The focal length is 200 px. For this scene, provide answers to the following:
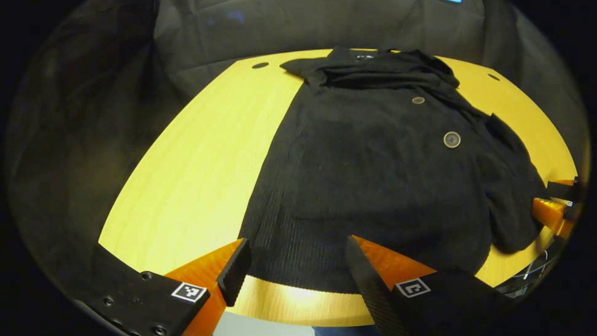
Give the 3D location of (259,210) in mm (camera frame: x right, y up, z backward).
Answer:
(-37, -46, -179)

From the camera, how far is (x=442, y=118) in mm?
212

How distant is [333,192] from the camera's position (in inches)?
7.16

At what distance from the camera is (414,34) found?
446 mm

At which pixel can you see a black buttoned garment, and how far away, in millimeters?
(381, 182), 178 millimeters

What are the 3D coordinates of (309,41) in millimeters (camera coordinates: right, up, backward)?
(44, 544, -590)

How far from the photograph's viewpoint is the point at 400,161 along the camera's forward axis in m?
0.189

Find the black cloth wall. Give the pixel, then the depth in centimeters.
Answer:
[332, 16], 49.0 centimeters

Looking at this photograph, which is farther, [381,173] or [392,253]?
[381,173]

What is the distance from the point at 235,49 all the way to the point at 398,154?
0.796 m

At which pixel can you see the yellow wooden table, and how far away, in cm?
(197, 170), 22.9 cm

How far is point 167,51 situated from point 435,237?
111.6 centimetres

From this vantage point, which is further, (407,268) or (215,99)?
(215,99)

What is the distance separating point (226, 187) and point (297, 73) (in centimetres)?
31.4

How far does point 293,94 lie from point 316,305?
345 millimetres

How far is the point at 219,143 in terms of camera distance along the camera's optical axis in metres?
0.260

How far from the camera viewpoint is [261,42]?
0.613 metres

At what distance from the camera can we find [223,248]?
0.396 feet

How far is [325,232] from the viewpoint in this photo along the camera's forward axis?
0.516 ft

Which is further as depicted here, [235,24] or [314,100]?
[235,24]
